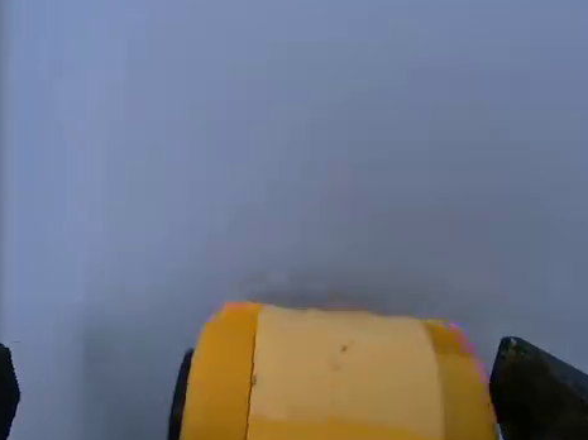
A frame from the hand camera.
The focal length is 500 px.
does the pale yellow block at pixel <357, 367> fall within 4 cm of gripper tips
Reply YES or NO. YES
